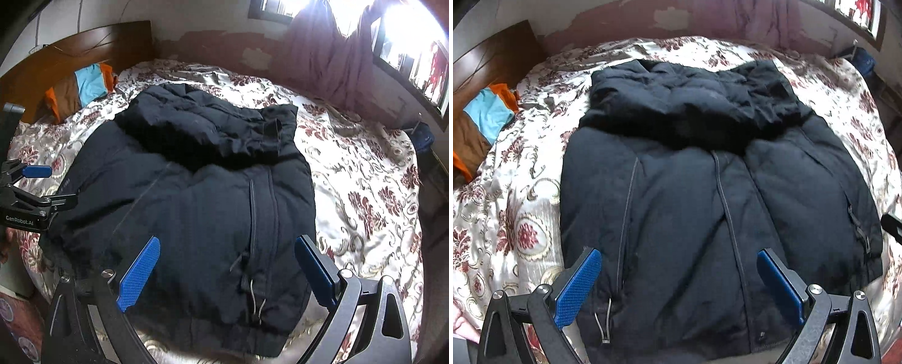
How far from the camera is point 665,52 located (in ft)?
2.318

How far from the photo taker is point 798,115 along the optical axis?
0.310 m

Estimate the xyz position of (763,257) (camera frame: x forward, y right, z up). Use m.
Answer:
(0.096, 0.051, -0.044)

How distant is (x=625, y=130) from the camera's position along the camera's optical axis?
0.275 meters

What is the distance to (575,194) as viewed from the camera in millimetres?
208

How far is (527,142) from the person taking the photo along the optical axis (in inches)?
16.66

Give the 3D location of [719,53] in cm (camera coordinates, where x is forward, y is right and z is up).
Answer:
(64.2, 17.4, 54.5)

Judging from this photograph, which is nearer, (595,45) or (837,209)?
(837,209)

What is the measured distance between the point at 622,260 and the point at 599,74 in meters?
0.399

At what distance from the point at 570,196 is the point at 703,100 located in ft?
0.807

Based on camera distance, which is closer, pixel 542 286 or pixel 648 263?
pixel 542 286

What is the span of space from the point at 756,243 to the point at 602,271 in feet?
0.567

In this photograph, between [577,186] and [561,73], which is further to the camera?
[561,73]

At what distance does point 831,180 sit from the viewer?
209mm

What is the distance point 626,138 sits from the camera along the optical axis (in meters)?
0.272

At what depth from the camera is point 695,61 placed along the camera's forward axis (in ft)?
1.934

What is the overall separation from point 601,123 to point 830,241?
36.1 cm

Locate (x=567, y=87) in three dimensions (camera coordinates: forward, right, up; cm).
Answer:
(64.9, -48.7, 43.1)

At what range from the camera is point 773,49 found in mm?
772

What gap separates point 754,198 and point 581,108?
38.3 cm

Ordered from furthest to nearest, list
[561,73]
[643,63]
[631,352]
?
[561,73]
[643,63]
[631,352]

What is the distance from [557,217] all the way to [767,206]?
28.0 centimetres

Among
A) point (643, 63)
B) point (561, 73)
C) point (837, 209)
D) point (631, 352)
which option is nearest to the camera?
point (631, 352)
